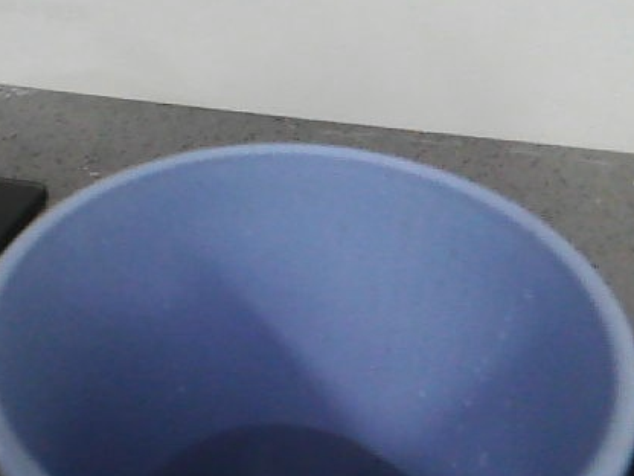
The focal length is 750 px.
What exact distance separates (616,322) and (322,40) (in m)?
0.27

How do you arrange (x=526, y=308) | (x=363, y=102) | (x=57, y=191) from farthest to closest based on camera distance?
(x=363, y=102) > (x=57, y=191) > (x=526, y=308)

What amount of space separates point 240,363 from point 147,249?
2.9 cm

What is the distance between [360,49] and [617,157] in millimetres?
131

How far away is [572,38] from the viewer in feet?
1.10

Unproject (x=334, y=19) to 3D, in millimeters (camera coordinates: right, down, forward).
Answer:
(8, -101, 344)

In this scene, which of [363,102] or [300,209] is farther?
[363,102]

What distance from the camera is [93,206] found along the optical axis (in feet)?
0.36

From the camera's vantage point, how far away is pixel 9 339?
9.4 cm

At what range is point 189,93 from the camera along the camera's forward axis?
14.82 inches

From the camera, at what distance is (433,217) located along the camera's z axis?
0.12 metres

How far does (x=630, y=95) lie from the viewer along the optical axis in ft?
1.15

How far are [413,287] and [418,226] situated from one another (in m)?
0.01

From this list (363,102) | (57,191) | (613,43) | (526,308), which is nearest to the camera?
(526,308)

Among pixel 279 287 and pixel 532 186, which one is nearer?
pixel 279 287

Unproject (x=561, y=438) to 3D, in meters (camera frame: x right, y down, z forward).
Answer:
(0.032, 0.026, 0.104)

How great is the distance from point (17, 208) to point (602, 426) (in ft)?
0.82

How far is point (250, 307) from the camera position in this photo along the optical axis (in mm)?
133

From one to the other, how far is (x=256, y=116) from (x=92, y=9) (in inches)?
3.80

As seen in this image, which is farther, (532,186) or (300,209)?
(532,186)

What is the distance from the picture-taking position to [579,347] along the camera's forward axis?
0.10 m

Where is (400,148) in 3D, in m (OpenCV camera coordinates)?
(0.039, -0.042, 0.358)

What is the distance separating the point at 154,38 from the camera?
1.187ft
